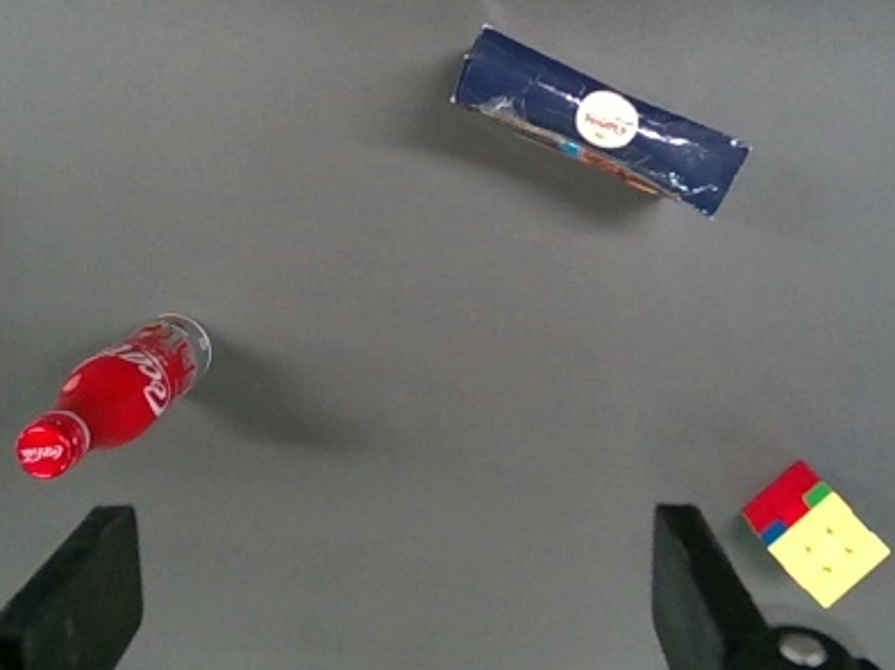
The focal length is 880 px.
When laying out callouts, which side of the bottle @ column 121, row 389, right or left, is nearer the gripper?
right
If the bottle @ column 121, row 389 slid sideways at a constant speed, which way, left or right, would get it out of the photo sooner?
left
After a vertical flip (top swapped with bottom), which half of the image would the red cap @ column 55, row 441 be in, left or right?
left
